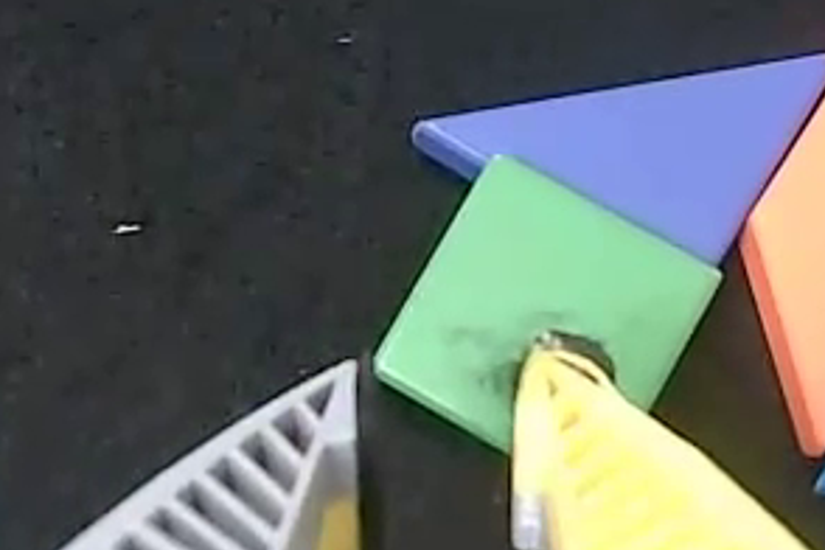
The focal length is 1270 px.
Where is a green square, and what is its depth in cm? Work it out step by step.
Location: (554, 324)
Endpoints: (480, 438), (609, 211)
Apparent span = sqrt((609 - 480)^2 + (438 - 211)^2) = 261 px
Physical span ≈ 3.4 cm
Distance from the camera = focal length * physical span / apparent span = 1270 * 3.4 / 261 = 16.5 cm
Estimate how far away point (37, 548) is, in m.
0.16
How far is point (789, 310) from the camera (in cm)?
17.1
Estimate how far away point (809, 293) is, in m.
0.17
